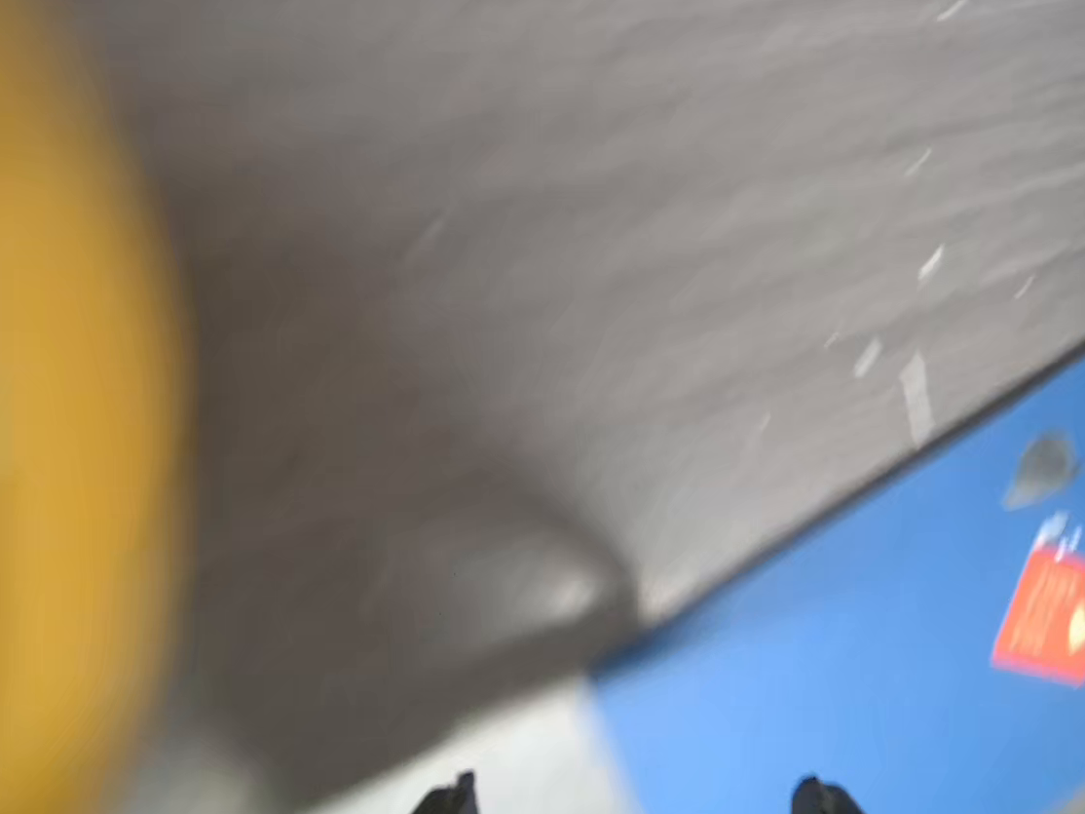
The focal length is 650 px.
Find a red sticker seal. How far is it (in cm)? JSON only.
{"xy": [1064, 607], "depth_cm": 16.0}
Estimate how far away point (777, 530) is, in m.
0.123
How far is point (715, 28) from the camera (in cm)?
10.0
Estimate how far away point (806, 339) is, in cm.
11.7
